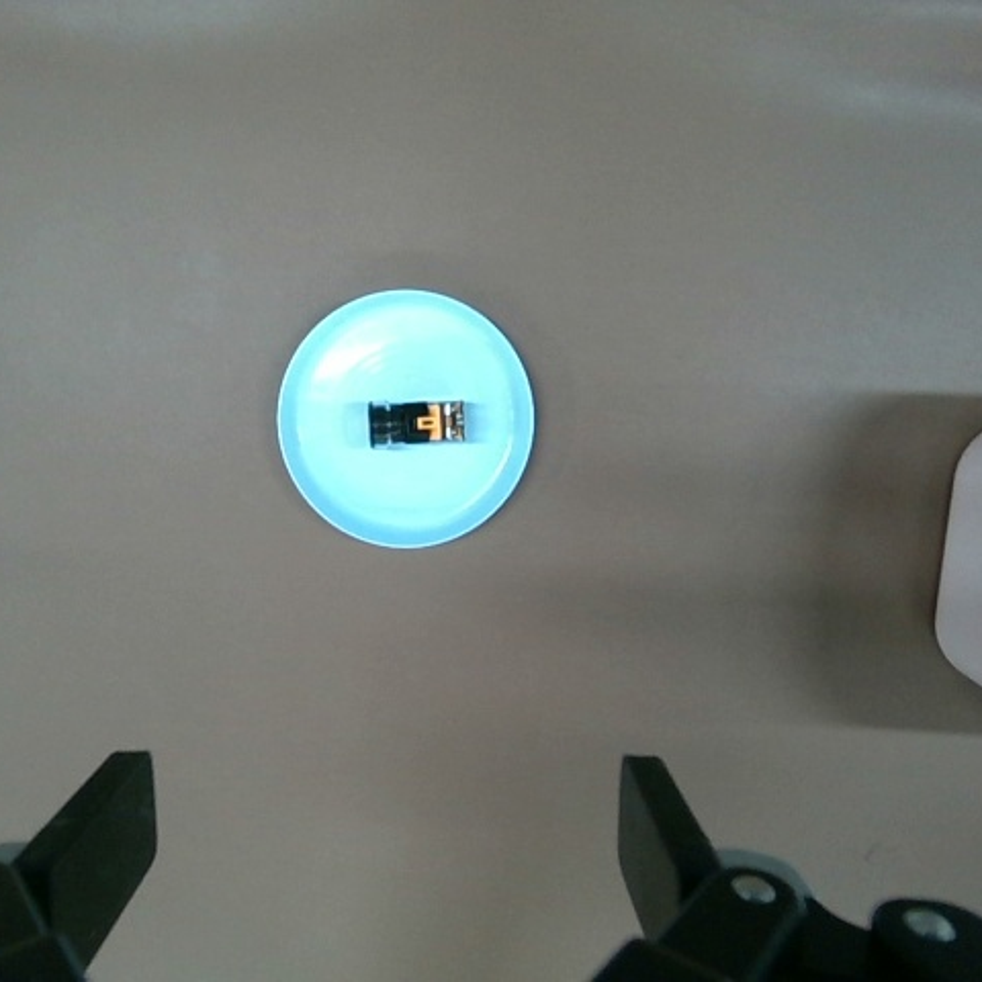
Find the blue plate and give the pixel.
[492, 481]
